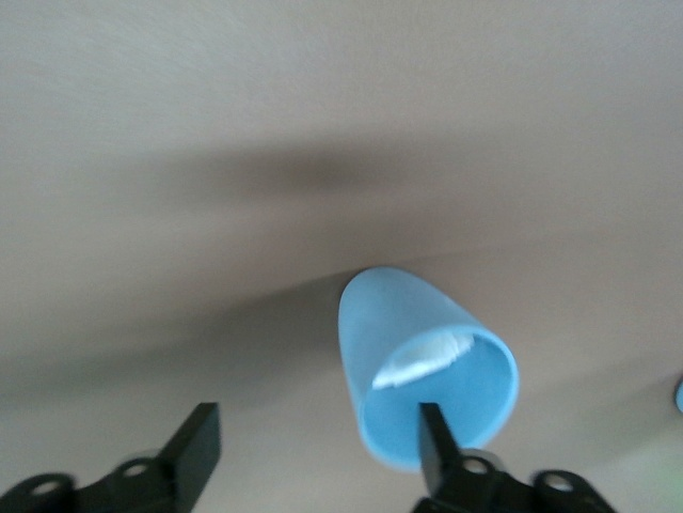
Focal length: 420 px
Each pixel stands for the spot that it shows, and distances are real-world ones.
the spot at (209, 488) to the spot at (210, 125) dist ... 266 mm
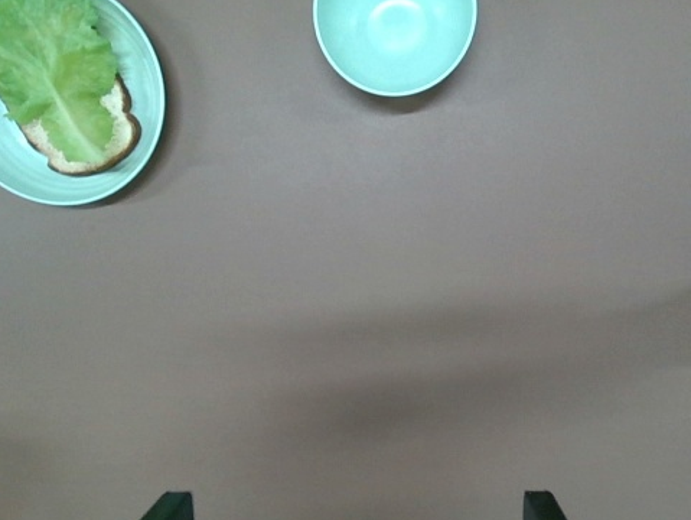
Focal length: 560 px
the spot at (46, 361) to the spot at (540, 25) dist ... 586 mm
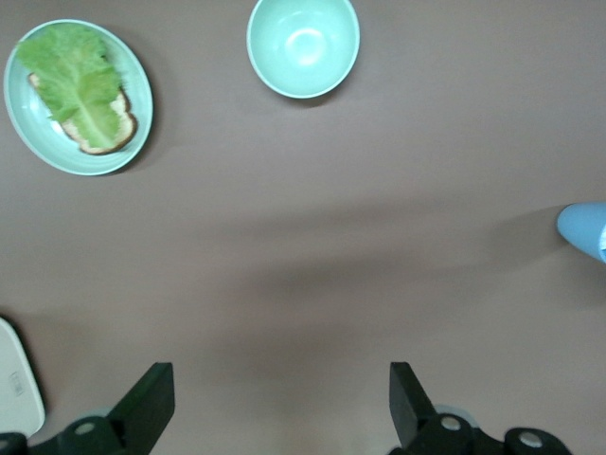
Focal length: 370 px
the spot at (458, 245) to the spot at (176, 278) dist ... 439 mm
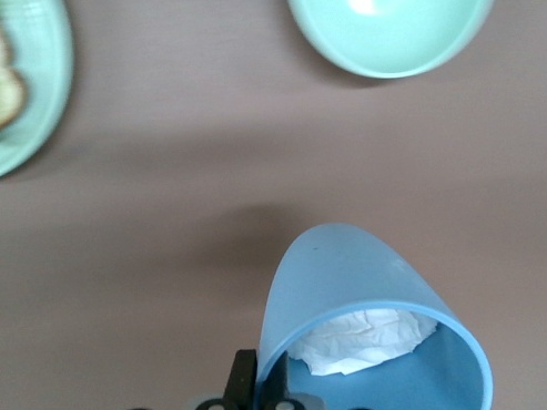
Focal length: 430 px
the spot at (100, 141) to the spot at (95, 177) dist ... 29 mm
